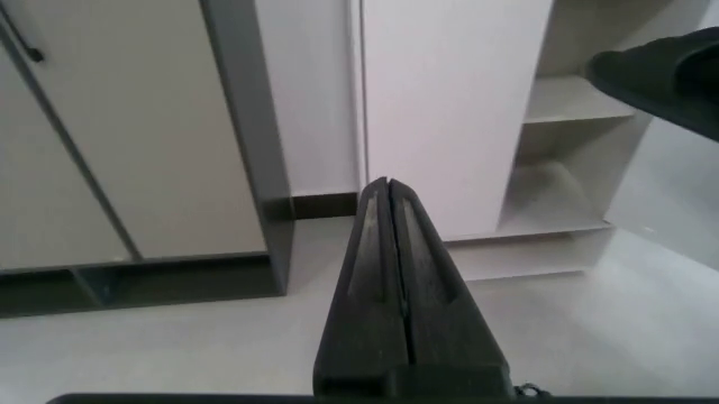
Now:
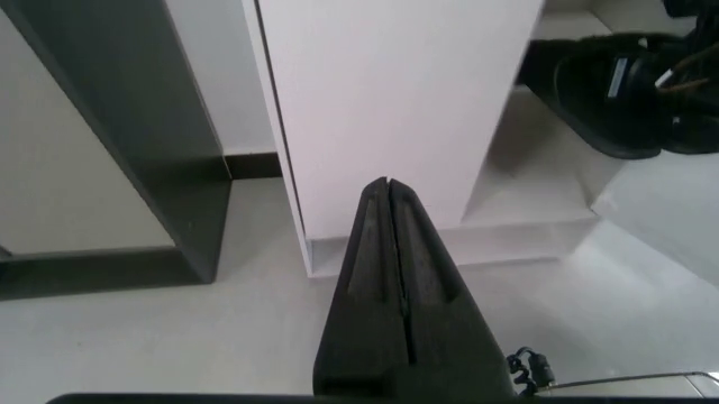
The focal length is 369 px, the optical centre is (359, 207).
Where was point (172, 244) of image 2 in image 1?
[265, 249]
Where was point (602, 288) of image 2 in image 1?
[627, 297]
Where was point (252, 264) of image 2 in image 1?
[317, 282]
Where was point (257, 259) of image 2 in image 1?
[321, 278]
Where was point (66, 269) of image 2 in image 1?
[167, 283]
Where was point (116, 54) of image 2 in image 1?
[248, 104]
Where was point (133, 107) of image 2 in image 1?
[254, 140]
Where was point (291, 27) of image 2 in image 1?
[380, 75]
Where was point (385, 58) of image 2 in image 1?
[439, 95]
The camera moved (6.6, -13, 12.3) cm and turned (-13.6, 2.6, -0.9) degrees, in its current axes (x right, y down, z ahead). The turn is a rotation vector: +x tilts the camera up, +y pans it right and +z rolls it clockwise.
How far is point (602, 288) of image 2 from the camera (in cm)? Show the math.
Same point in image 1: (627, 297)
Lens distortion: small
Corrected for the turn = (627, 297) rotated by (13.6, -2.6, 0.9) degrees = (594, 210)
Disparity in y = 210 - 288 = -78 px
Pixels from centre = 210 - 207 = 3 px
Depth = (focal length * move down - pixels from centre * move ahead) / disparity = (369 * (-13) - 3 * 12.3) / (-78) = (-4797 - 36.9) / (-78) = -4833.9 / (-78) = 62.0 cm
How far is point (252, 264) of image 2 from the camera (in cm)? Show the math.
Same point in image 1: (317, 282)
Lens distortion: small
Corrected for the turn = (317, 282) rotated by (13.6, -2.6, 0.9) degrees = (300, 193)
Disparity in y = 193 - 264 = -71 px
Pixels from centre = 193 - 207 = -14 px
Depth = (focal length * move down - pixels from centre * move ahead) / disparity = (369 * (-13) - (-14) * 12.3) / (-71) = (-4797 - (-172.2)) / (-71) = -4624.8 / (-71) = 65.1 cm
